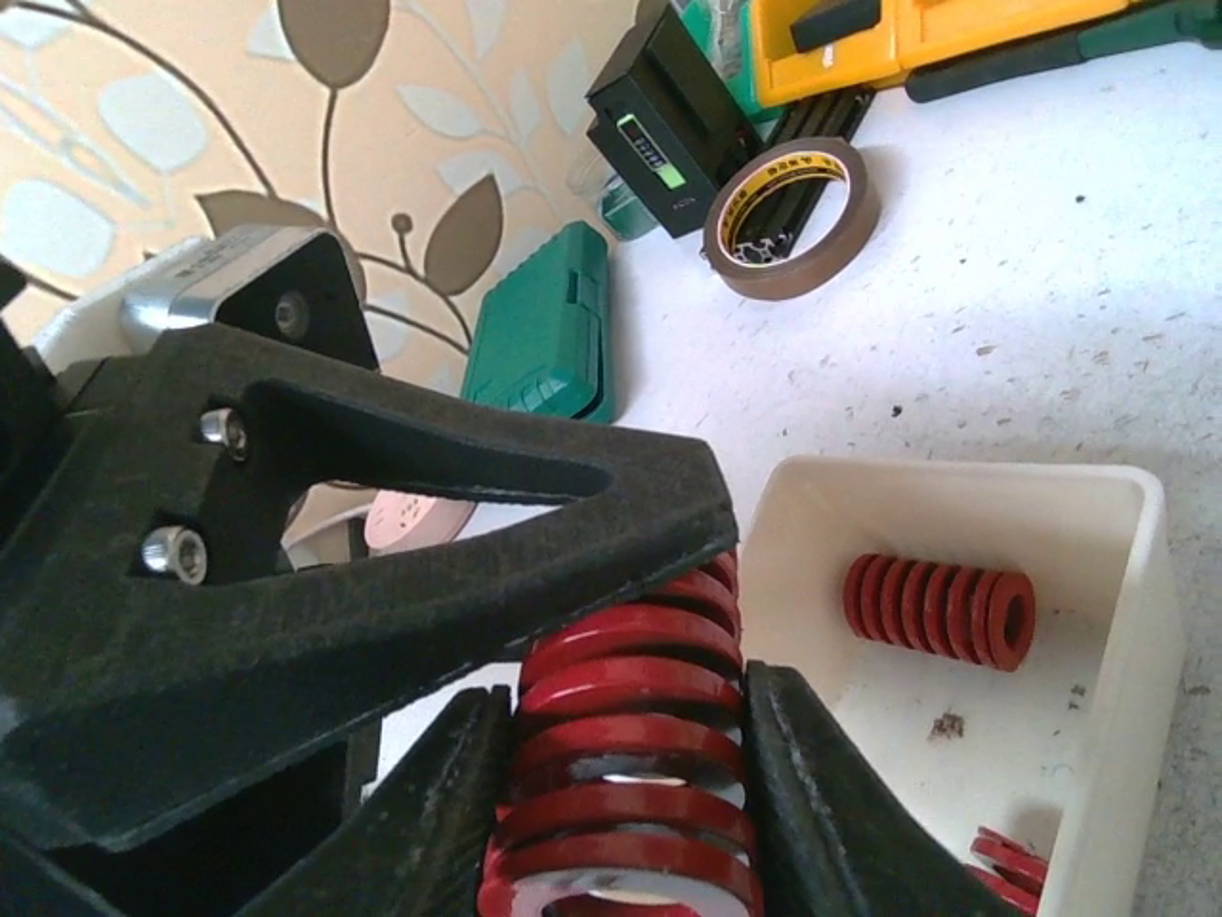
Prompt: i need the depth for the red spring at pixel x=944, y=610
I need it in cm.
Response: 22.8 cm

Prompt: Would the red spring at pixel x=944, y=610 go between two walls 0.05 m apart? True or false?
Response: true

